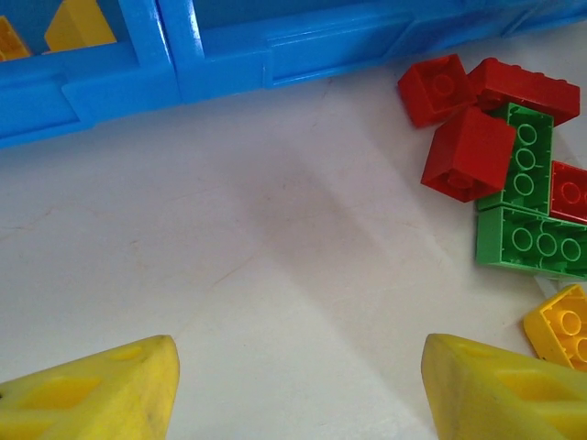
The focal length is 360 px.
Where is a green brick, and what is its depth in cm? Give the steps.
Position in the image: (526, 192)
Endpoints: (513, 208), (520, 105)
Apparent size = sqrt((520 - 513)^2 + (208 - 105)^2) = 103 px
Physical size: about 6.1 cm
Depth = focal length * physical size / apparent size = 360 * 6.1 / 103 = 21.3 cm
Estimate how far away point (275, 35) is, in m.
0.152
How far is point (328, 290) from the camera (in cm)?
19.3
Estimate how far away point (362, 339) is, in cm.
19.1
